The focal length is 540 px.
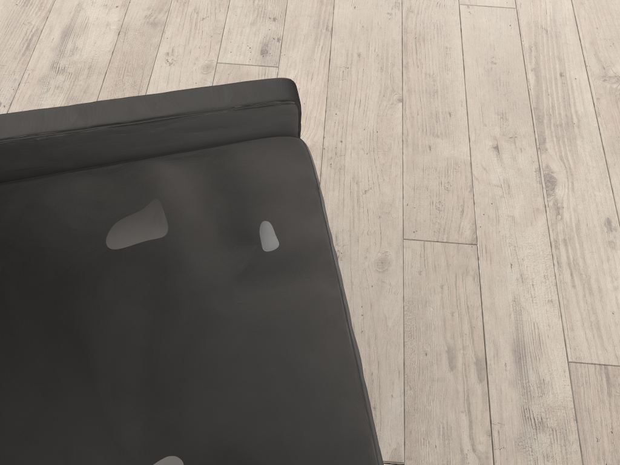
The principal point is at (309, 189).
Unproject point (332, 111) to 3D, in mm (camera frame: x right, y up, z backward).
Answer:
(74, 263, -1789)

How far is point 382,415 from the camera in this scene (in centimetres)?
135

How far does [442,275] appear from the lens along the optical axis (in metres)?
1.53

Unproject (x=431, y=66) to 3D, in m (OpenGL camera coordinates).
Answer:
(0.43, 0.44, -1.89)

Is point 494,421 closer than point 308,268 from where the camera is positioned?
No

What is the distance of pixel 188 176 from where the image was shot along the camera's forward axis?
1086 millimetres

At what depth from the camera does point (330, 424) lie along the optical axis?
0.86m

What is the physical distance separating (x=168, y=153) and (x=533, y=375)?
3.55 feet

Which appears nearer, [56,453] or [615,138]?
[56,453]

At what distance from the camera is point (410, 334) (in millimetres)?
1445

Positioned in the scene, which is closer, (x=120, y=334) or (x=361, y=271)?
(x=120, y=334)

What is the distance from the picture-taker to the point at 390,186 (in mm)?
1657

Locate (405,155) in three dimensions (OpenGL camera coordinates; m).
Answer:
(0.31, 0.11, -1.71)

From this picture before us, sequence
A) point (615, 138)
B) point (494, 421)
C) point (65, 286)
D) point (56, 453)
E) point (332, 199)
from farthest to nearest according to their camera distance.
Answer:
point (615, 138), point (332, 199), point (494, 421), point (65, 286), point (56, 453)

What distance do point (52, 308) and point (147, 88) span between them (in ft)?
3.42

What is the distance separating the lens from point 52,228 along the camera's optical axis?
3.36ft

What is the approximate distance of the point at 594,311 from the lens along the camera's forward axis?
1.48 meters

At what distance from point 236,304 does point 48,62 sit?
1.37 m

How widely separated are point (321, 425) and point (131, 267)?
43cm

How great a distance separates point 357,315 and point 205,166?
25.0 inches

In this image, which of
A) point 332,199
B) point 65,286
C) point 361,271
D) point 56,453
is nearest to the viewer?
point 56,453

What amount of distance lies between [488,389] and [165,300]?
90cm

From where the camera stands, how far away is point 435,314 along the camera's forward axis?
1.47 m
